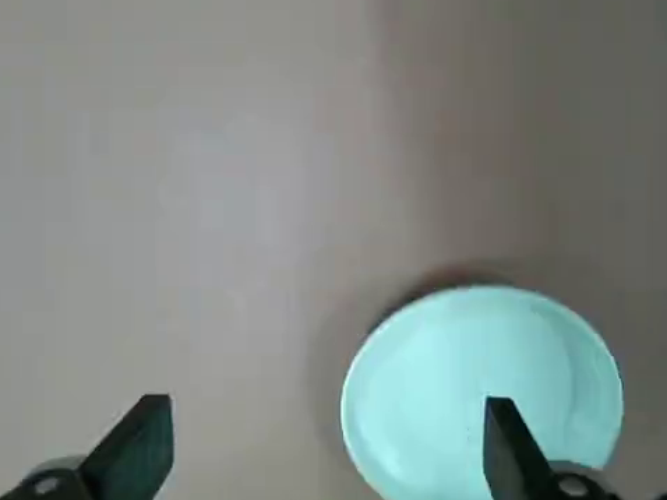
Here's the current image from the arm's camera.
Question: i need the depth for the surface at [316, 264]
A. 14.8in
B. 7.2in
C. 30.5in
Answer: A

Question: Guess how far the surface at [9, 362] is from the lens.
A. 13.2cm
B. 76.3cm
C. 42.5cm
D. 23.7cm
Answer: C

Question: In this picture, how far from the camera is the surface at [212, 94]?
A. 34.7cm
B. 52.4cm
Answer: A

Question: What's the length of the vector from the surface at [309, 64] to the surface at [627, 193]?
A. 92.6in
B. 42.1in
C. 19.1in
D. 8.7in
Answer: D

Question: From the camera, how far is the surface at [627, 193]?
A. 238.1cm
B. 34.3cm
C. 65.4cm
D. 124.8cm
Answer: B

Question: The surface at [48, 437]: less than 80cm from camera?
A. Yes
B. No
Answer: A

